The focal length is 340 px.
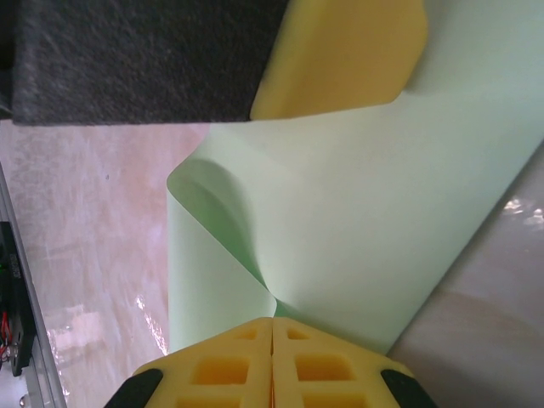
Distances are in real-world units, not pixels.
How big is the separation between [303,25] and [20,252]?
43.7 cm

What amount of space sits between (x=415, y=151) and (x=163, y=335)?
13.0cm

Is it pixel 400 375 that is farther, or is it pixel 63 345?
pixel 63 345

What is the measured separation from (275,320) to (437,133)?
0.195 feet

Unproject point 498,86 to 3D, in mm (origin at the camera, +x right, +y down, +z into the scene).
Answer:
(45, -24, 66)

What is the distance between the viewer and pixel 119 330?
18.2 centimetres

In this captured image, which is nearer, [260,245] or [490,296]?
[490,296]

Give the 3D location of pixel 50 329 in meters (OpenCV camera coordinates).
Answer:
(-0.186, 0.102, 0.277)

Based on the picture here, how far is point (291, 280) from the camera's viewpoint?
98mm

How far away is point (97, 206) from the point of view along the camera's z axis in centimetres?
21.1

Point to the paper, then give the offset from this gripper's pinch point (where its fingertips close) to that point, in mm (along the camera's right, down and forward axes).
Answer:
[382, 212], offset (26, -34, -12)

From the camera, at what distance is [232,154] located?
118 mm

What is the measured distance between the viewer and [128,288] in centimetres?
17.6

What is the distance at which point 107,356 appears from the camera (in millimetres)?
191

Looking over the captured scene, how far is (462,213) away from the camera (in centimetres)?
6.9

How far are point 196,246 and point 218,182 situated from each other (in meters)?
0.03

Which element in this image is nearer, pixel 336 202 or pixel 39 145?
pixel 336 202

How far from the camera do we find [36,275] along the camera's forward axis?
0.32 meters
